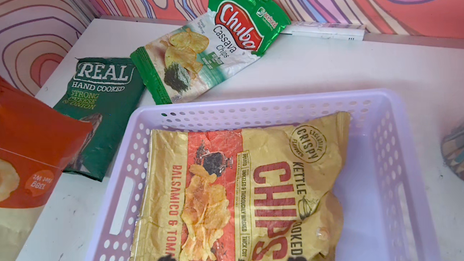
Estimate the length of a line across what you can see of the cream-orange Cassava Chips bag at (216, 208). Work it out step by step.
Actual size ≈ 25.5 cm
Edges: (143, 203), (342, 217)
Apparent size = √((342 − 143)² + (217 − 203)²) = 199 px
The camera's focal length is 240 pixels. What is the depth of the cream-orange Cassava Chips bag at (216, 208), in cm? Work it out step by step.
Distance = focal length × actual size / apparent size = 240 × 25.5 / 199 = 30.8 cm
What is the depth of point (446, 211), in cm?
27.5
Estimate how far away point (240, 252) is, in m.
0.29
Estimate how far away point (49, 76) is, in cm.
64.2
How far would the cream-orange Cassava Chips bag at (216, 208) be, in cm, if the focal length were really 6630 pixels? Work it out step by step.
Distance = focal length × actual size / apparent size = 6630 × 25.5 / 199 = 849.6 cm
